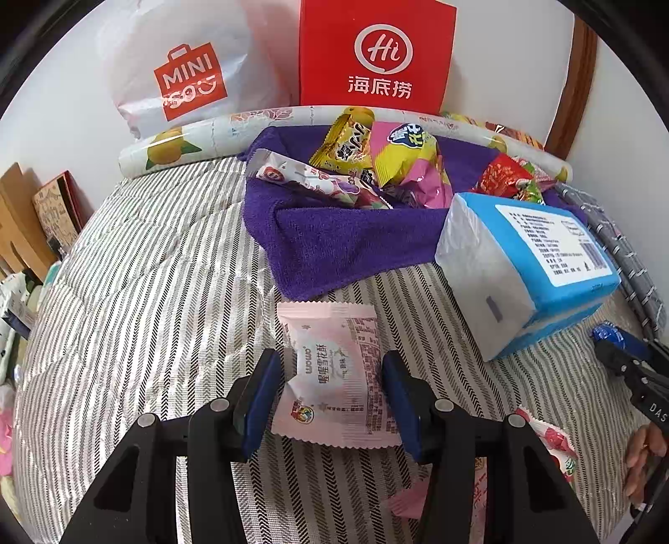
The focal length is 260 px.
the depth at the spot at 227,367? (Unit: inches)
Approximately 4.7 in.
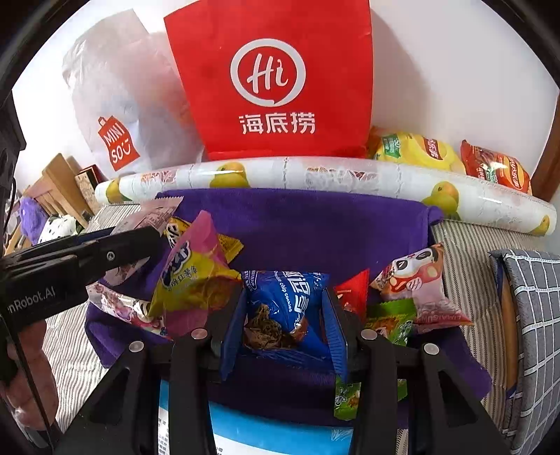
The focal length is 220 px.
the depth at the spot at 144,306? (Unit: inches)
Approximately 6.3 in.
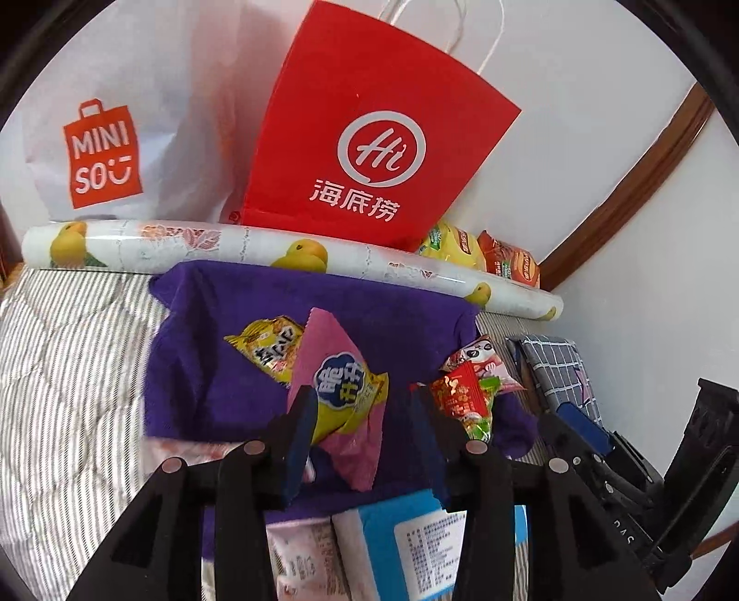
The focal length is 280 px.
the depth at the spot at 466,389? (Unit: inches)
Approximately 9.6 in.
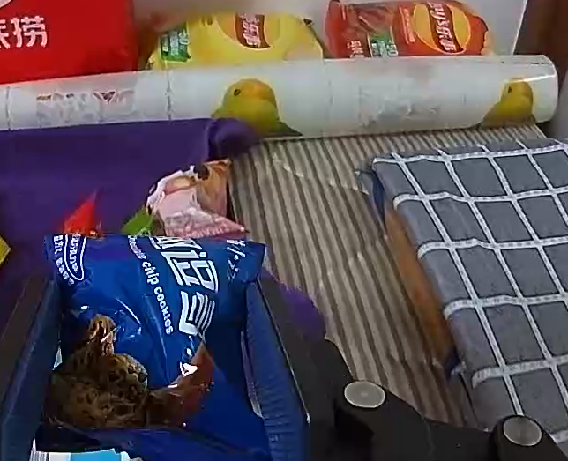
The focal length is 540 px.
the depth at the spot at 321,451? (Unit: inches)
Approximately 3.0 in.
